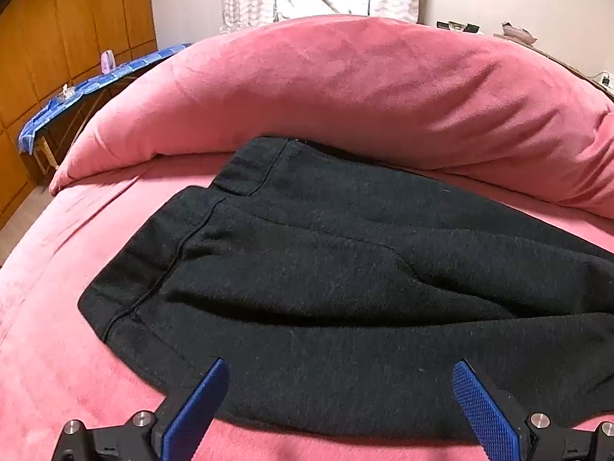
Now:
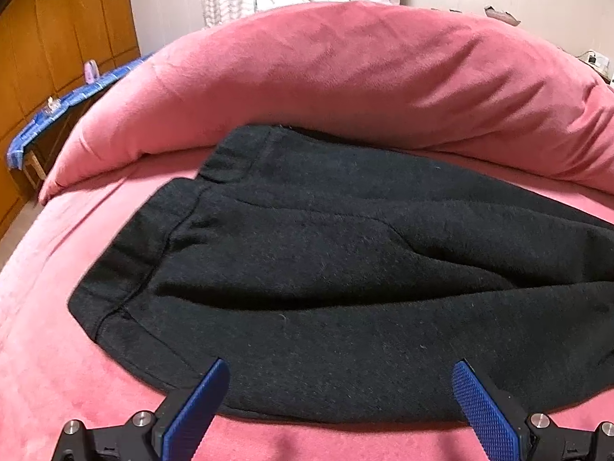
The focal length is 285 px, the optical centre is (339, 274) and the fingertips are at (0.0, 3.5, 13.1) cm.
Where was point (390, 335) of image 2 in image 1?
[392, 358]
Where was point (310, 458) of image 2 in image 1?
out of view
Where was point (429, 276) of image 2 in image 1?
[432, 305]
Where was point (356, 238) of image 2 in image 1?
[365, 264]
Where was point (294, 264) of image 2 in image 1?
[304, 284]
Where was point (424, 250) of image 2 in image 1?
[429, 279]
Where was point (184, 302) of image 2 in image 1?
[195, 310]
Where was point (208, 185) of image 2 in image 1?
[223, 196]
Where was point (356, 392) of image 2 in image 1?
[357, 409]
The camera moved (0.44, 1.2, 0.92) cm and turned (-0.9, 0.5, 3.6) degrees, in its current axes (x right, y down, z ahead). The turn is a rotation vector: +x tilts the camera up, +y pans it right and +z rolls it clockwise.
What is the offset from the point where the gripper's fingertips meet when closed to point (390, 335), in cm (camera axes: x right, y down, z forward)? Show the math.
In image 1: (392, 358)
Lens distortion: too large to triangulate
Depth: about 17.3 cm
Right of the camera = (x - centre x) * depth / focal length = (390 - 339) * 17.3 / 285 = 3.1 cm
Down from the camera = (y - centre y) * depth / focal length = (335 - 274) * 17.3 / 285 = 3.7 cm
Offset = (right, down, depth) - fingertips = (3.1, 3.7, 17.3) - (0.0, 3.5, 13.1) = (3.1, 0.2, 4.2) cm
Would closing now pinch that exact spot? no
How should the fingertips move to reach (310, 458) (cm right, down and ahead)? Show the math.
In image 1: out of view, so can't triangulate
Depth: about 15.0 cm
Right of the camera: about -1.8 cm
Down from the camera: about 11.4 cm
Offset = (right, down, depth) - fingertips = (-1.8, 11.4, 15.0) - (0.0, 3.5, 13.1) = (-1.8, 7.9, 1.9) cm
Would closing now pinch that exact spot? no
